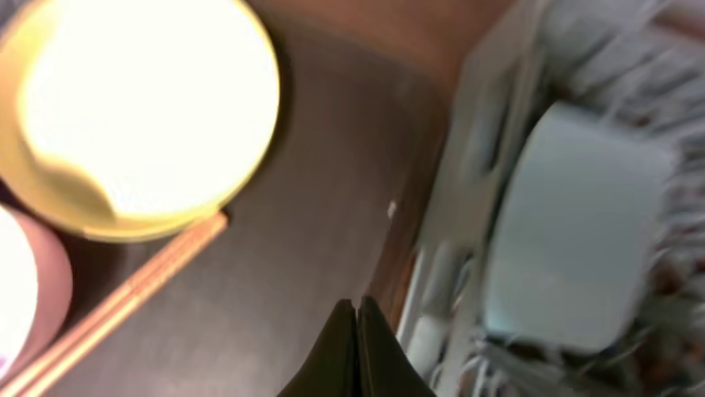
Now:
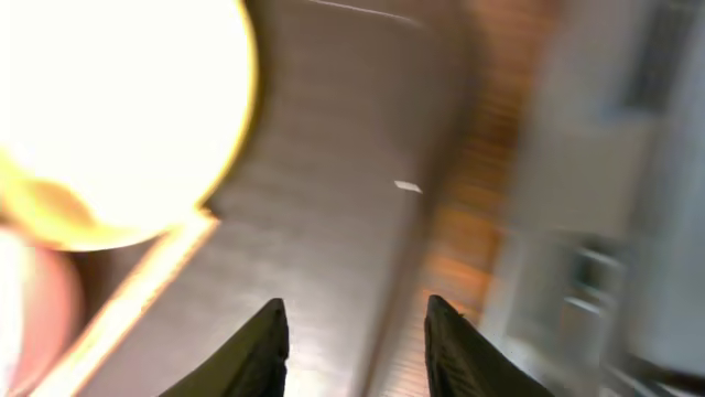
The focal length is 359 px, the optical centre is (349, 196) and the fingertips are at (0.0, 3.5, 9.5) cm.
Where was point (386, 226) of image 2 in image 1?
[371, 244]
